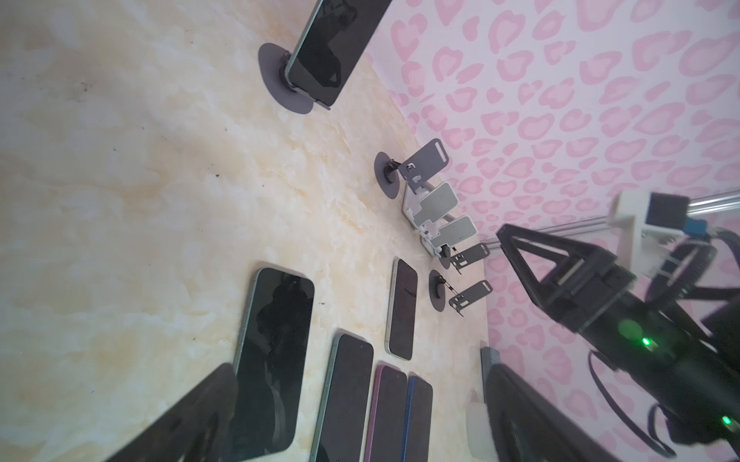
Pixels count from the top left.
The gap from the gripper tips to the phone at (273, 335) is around 7.0 in.
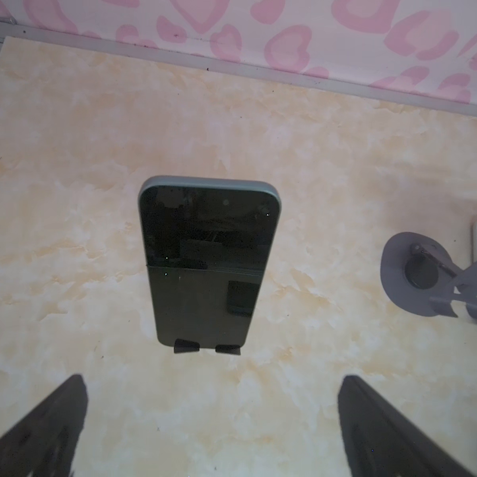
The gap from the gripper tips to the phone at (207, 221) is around 2.8 in.
